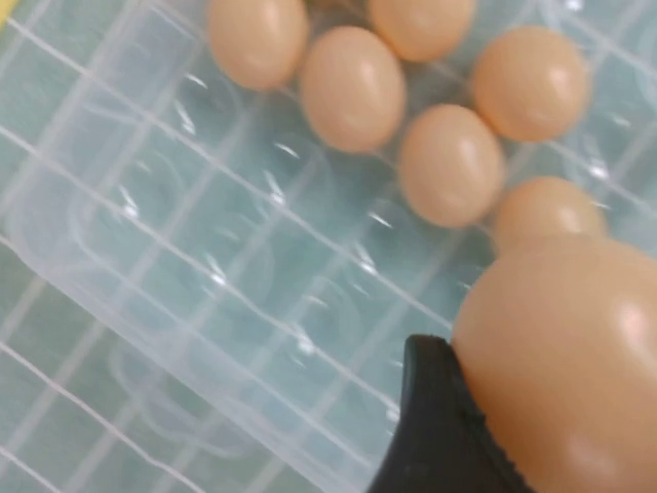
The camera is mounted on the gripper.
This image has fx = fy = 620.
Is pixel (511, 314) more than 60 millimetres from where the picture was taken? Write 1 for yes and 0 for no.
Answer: 1
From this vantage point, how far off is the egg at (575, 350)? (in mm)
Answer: about 100 millimetres
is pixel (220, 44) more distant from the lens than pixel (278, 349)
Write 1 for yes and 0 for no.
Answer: 0
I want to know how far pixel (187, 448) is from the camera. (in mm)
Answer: about 299 millimetres
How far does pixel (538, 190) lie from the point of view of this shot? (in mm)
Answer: about 249 millimetres
